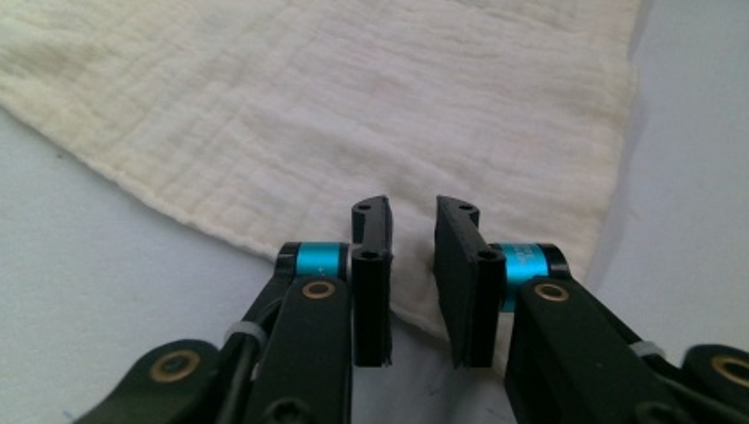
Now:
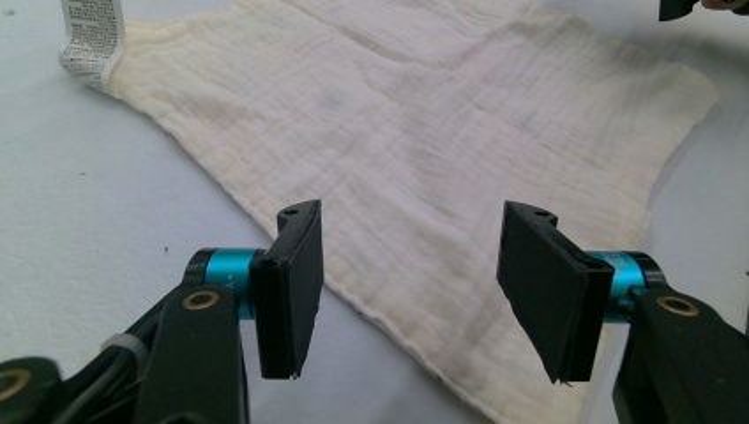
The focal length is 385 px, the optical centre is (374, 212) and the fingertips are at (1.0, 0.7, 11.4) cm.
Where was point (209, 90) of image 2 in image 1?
[40, 36]
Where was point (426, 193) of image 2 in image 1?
[347, 108]
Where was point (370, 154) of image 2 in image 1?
[266, 76]
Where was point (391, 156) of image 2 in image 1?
[295, 71]
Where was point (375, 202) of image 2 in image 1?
[278, 130]
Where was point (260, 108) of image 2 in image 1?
[114, 43]
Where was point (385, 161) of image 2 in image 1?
[288, 80]
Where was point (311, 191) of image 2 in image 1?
[192, 137]
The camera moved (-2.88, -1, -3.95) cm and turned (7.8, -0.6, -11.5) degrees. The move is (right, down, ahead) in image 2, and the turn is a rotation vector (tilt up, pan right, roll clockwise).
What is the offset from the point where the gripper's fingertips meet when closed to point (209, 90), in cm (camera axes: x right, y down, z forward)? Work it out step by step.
Same point in image 1: (40, 36)
Lens distortion: small
Without the rotation = (40, 36) rotated by (-7.8, 0.6, 11.5) degrees = (100, 40)
Disparity in x = 100 − 209 = -109 px
Pixels from centre = 100 − 374 = -274 px
Depth = (focal length × move right − pixels from centre × move ahead) ÷ disparity = (385 × (-2.88) − (-274) × (-3.95)) ÷ (-109) = (-1108.8 − 1082.3) ÷ (-109) = -2191.1 ÷ (-109) = 20.1 cm
Right of the camera = (x − centre x) × depth ÷ focal length = (209 − 374) × 20.1 ÷ 385 = -8.6 cm
Down from the camera = (y − centre y) × depth ÷ focal length = (90 − 212) × 20.1 ÷ 385 = -6.4 cm
From the fingertips = (right, down, depth) − fingertips = (-8.6, -6.4, 20.1) − (1.0, 0.7, 11.4) = (-9.6, -7.1, 8.7) cm
Would the fingertips close on that exact spot? no
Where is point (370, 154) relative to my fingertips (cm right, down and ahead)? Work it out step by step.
Same point in image 1: (266, 76)
Lens distortion: small
Without the rotation = (266, 76) rotated by (-7.8, 0.6, 11.5) degrees = (297, 115)
Disparity in x = 297 − 370 = -73 px
Pixels from centre = 297 − 374 = -77 px
Depth = (focal length × move right − pixels from centre × move ahead) ÷ disparity = (385 × (-2.88) − (-77) × (-3.95)) ÷ (-73) = (-1108.8 − 304.15) ÷ (-73) = -1412.95 ÷ (-73) = 19.4 cm
Right of the camera = (x − centre x) × depth ÷ focal length = (370 − 374) × 19.4 ÷ 385 = -0.2 cm
Down from the camera = (y − centre y) × depth ÷ focal length = (154 − 212) × 19.4 ÷ 385 = -2.9 cm
From the fingertips = (right, down, depth) − fingertips = (-0.2, -2.9, 19.4) − (1.0, 0.7, 11.4) = (-1.2, -3.6, 8.0) cm
Would the fingertips close on that exact spot? no
